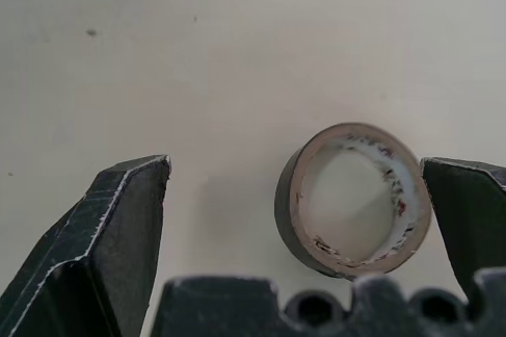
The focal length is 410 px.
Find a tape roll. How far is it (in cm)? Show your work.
Pixel: (397, 166)
Edge pixels: (294, 255), (412, 153)
Size in pixels = sqrt((412 - 294)**2 + (255 - 153)**2) = 156 px
Physical size ~ 5.3 cm
Distance = focal length * physical size / size in pixels = 410 * 5.3 / 156 = 13.9 cm
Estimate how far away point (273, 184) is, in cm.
14.0
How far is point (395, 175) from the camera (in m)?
0.146
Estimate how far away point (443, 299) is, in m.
0.055
